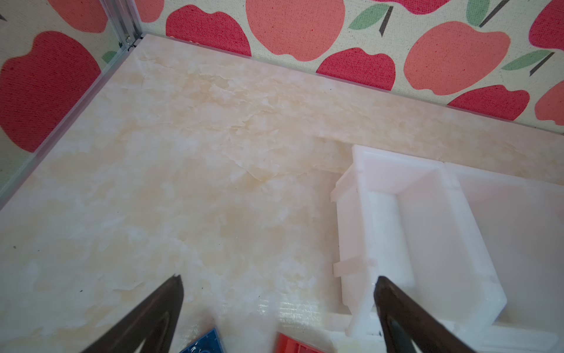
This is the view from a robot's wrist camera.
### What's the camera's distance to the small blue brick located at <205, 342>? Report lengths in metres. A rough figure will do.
0.17 m

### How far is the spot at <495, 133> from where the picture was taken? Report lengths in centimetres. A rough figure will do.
43 cm

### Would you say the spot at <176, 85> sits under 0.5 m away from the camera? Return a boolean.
true

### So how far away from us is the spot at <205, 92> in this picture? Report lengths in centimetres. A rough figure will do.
35 cm

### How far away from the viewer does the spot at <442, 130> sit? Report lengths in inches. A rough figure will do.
16 in

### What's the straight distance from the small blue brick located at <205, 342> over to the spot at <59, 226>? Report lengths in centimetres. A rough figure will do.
20 cm

